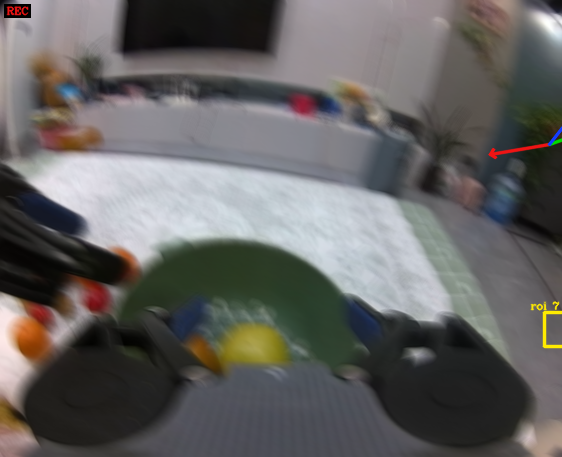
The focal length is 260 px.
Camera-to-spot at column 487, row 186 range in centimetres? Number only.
189

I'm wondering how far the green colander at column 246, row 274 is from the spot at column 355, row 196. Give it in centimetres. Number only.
39

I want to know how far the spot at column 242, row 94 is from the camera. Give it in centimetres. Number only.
176

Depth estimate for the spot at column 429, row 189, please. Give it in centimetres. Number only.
179

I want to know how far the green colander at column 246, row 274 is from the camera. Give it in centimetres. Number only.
28

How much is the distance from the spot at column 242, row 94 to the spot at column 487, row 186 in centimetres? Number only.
235

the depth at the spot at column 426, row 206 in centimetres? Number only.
162

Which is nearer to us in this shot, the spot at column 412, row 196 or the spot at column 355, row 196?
spot at column 355, row 196

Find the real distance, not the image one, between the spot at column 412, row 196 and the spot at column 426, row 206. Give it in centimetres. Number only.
13

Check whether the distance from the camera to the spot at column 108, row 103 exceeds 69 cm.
yes

